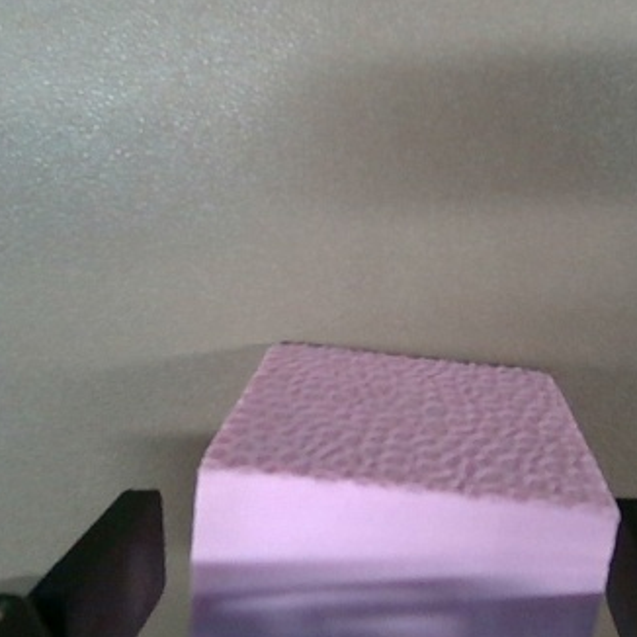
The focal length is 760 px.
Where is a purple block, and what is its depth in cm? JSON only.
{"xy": [409, 516], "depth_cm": 10.6}
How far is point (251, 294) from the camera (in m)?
0.162
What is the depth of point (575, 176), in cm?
15.8
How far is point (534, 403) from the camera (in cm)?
14.5
